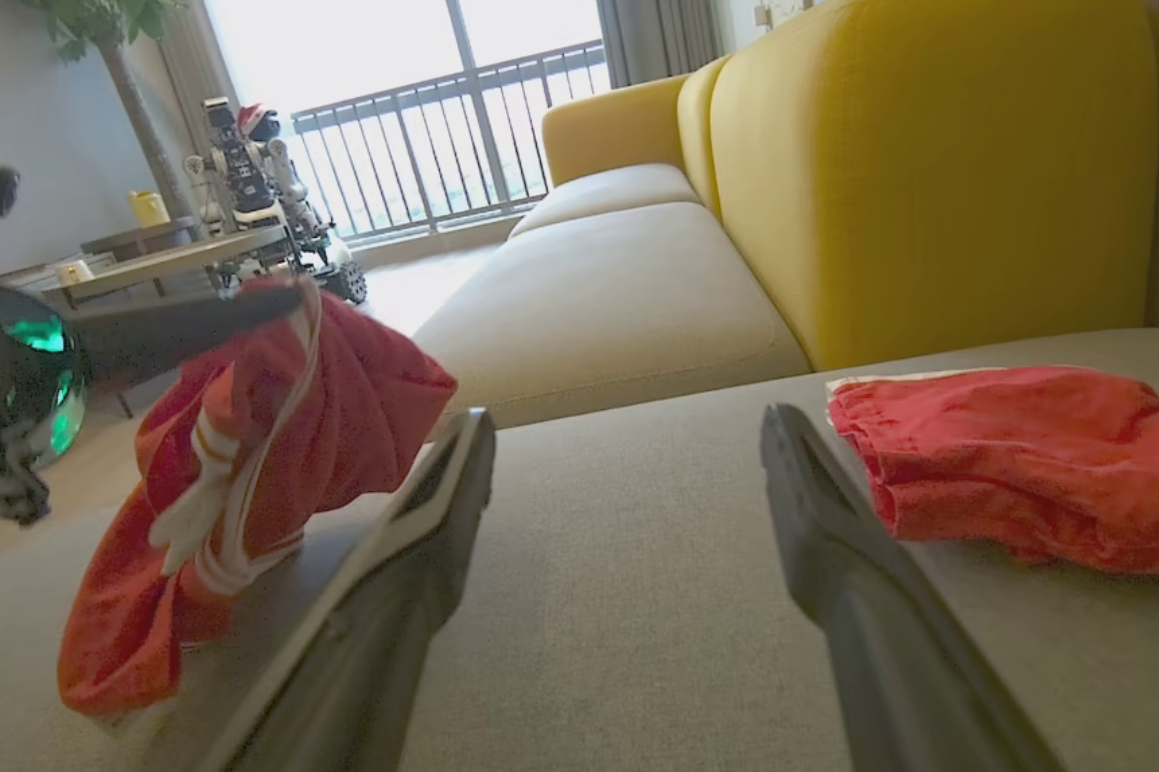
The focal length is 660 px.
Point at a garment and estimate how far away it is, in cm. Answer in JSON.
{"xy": [253, 439], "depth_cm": 30.3}
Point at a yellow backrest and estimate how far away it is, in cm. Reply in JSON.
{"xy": [926, 141], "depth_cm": 58.5}
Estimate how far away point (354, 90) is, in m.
3.868
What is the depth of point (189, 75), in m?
3.515
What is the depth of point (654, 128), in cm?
282.1
